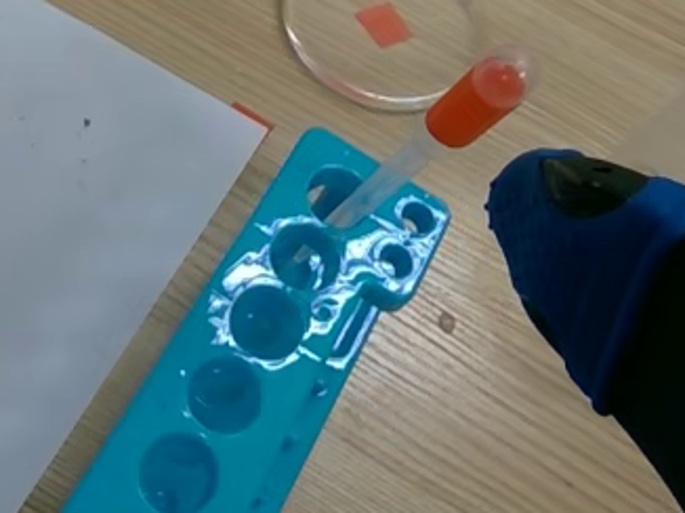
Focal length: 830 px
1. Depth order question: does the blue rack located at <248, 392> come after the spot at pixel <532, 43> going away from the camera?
no
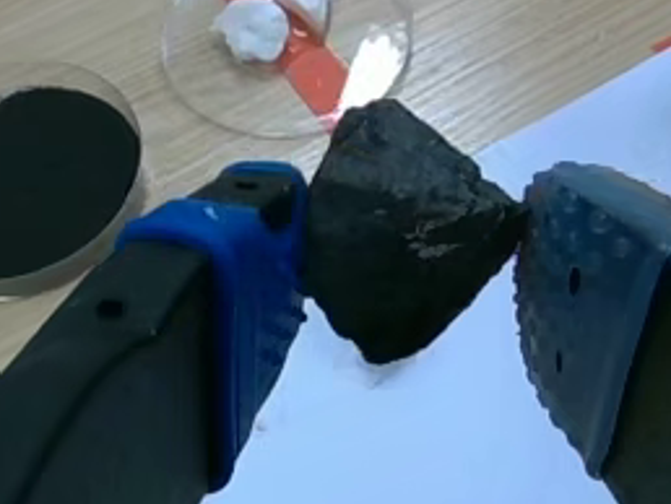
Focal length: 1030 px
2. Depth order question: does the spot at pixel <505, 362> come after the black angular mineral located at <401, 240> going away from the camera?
yes
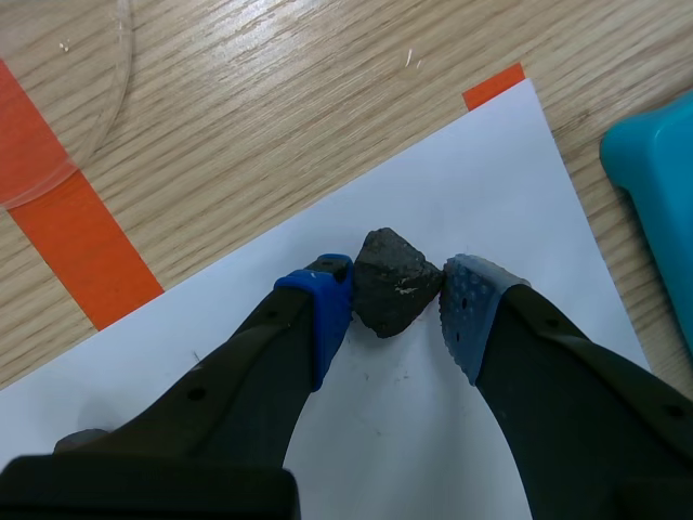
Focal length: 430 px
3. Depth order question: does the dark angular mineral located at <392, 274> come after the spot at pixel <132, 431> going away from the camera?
yes
